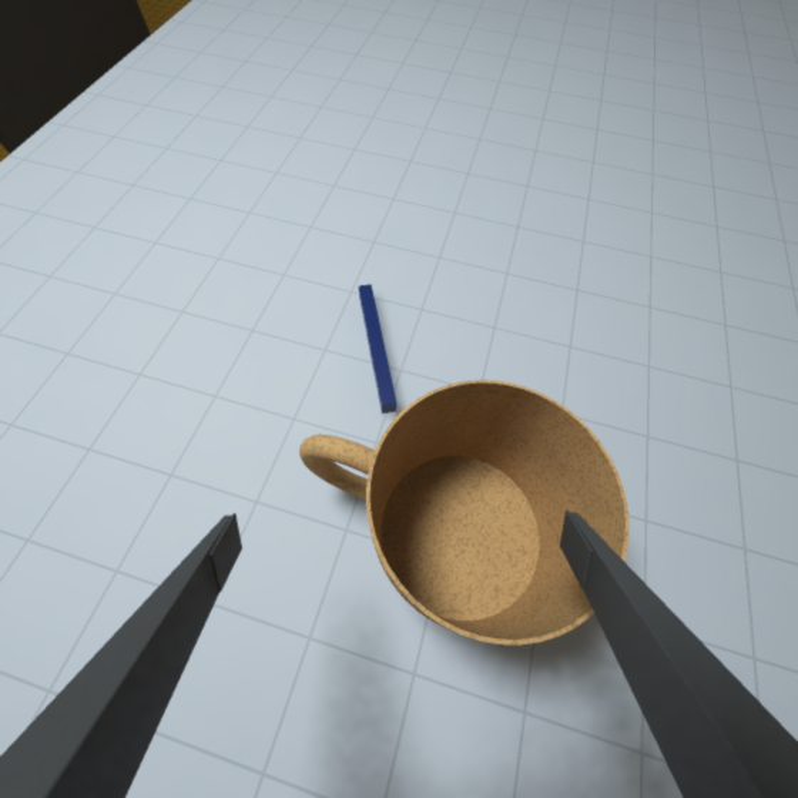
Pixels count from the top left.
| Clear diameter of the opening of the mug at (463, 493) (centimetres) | 8.7 |
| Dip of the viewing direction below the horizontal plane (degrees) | 63 |
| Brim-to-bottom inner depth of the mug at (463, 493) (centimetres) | 7.8 |
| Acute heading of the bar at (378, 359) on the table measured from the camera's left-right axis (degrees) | 79 |
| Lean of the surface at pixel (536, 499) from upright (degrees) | 5 |
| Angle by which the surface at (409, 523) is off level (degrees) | 0 |
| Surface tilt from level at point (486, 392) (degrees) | 90 |
